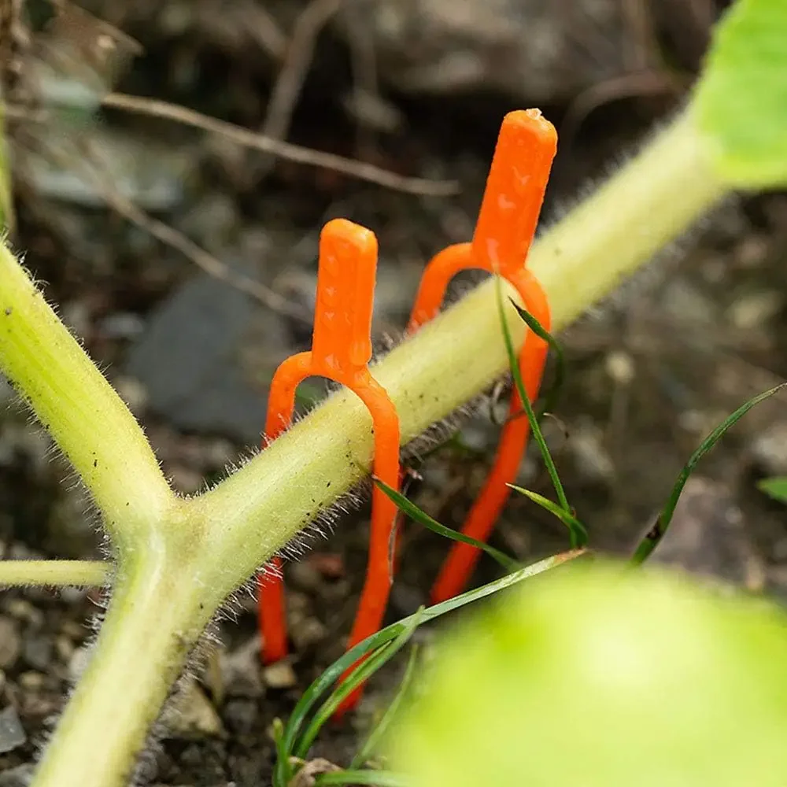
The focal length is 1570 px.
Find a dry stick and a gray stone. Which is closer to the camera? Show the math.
Dry stick: pixel (281, 146), depth ≈ 34.3 cm
Gray stone: pixel (201, 361), depth ≈ 38.9 cm
Comparison: 34.3 < 38.9
Closer to the camera: dry stick
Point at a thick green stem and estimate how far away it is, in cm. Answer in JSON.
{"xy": [466, 348], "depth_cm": 31.2}
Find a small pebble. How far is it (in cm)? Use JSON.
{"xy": [191, 715], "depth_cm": 31.4}
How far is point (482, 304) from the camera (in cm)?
31.5
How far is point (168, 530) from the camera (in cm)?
27.2
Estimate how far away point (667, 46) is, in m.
0.463
